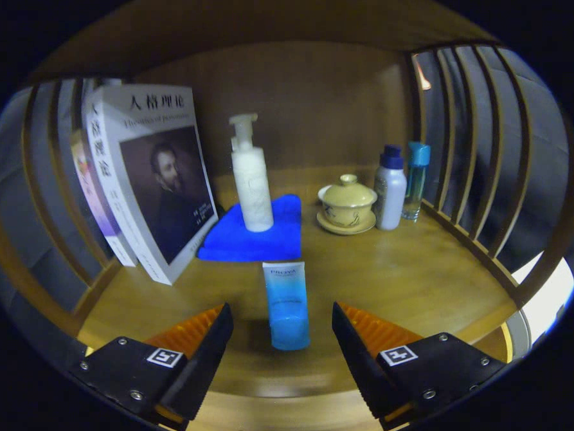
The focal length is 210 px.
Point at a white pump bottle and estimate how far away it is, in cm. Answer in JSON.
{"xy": [247, 154], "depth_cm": 24.5}
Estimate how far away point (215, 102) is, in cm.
28.7
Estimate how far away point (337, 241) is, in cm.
28.1
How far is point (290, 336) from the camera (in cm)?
13.3
